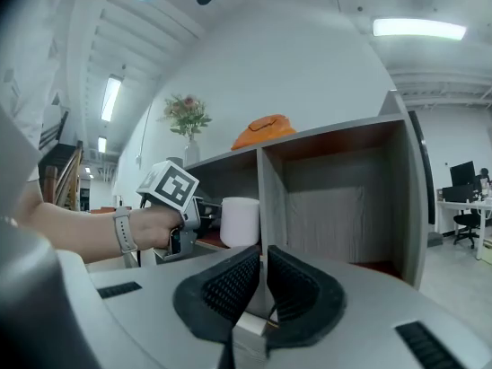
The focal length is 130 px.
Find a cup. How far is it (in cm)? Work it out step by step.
Position in the image: (240, 212)
Endpoints: (221, 222), (259, 222)
Size in the image = 259 - 221 = 38 px
True size ≈ 7.2 cm
Distance = focal length * true size / size in the image = 130 * 7.2 / 38 = 24.6 cm
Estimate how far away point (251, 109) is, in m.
0.450
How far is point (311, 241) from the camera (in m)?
0.303
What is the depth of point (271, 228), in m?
0.250
